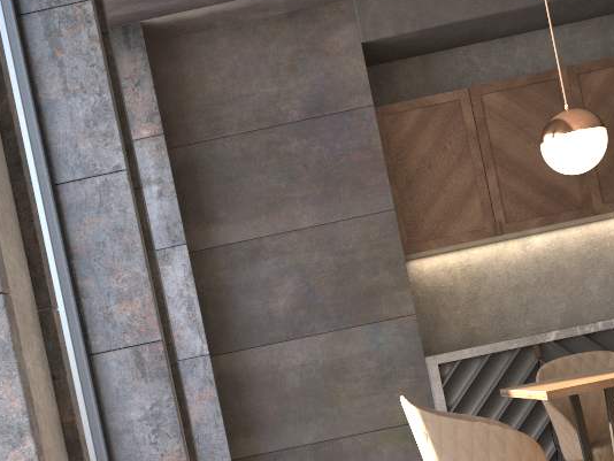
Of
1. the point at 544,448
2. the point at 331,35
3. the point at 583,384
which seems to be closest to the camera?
the point at 583,384

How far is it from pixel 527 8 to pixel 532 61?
50 centimetres

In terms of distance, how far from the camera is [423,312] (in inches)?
246

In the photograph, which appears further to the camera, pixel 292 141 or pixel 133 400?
pixel 292 141

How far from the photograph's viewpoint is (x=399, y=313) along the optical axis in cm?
576

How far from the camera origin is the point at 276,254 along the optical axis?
5.80m

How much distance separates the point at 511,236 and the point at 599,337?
0.84 metres

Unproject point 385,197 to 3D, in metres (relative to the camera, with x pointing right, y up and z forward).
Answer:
(0.44, 0.18, 5.85)

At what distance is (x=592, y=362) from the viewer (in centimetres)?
457

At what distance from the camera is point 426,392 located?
5694mm

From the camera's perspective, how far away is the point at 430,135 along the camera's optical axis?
6.05 meters

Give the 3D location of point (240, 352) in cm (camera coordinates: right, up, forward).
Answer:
(-37, -68, 572)

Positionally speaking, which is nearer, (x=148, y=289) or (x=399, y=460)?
(x=148, y=289)

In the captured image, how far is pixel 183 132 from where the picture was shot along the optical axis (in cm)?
589

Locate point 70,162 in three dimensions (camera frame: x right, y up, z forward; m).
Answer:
(-0.82, 0.23, 3.58)

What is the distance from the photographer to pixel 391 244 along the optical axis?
5.82 metres

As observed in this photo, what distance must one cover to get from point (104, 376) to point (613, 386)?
1762 millimetres

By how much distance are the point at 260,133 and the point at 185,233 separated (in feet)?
2.30

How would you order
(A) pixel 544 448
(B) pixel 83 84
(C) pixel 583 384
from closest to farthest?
(C) pixel 583 384 < (B) pixel 83 84 < (A) pixel 544 448

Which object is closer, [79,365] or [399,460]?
[79,365]

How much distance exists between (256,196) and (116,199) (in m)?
2.32

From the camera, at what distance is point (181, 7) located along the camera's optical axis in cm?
558

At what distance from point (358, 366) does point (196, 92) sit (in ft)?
5.89
